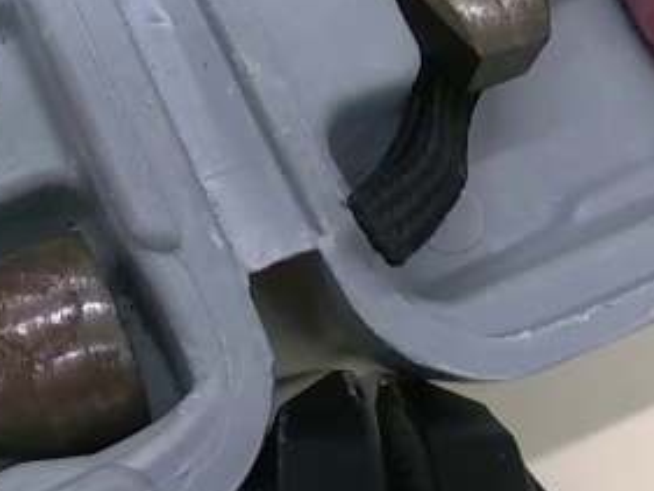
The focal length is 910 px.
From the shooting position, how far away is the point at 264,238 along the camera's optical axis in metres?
0.088

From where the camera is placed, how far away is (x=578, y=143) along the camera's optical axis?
0.361 feet

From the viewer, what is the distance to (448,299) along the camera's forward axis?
3.65 inches

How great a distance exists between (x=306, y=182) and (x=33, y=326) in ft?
0.096

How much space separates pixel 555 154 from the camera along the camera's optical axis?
0.109 m

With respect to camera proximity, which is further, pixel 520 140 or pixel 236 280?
pixel 520 140

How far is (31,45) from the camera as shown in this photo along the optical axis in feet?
0.307

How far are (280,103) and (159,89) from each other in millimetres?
12

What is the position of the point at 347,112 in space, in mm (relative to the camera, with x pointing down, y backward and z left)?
(-14, -97, -2)

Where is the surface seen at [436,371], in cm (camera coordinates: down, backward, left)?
(1.2, -8.6, -1.0)

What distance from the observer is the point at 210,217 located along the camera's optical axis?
0.087 metres

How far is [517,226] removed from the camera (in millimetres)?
106

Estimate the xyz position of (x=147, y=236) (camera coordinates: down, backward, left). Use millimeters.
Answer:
(-1, -85, 17)

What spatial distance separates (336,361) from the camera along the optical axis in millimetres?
105

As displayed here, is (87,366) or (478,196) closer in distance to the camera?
(87,366)

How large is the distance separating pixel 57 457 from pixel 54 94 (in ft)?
0.118

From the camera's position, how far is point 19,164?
0.304 feet

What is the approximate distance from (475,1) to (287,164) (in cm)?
2.9

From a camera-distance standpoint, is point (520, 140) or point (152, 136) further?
point (520, 140)
